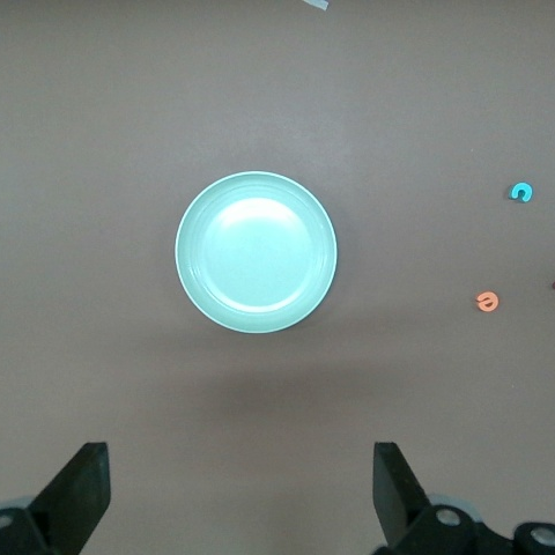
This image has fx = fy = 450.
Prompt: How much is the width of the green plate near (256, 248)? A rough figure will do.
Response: 8 inches

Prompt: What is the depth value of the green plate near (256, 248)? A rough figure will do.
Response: 22 inches

